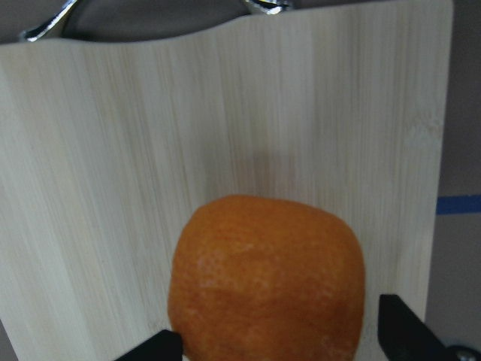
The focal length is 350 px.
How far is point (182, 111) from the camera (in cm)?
15.8
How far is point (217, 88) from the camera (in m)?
0.154
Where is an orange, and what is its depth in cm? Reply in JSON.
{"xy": [267, 280], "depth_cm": 11.9}
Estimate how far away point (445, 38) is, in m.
0.139
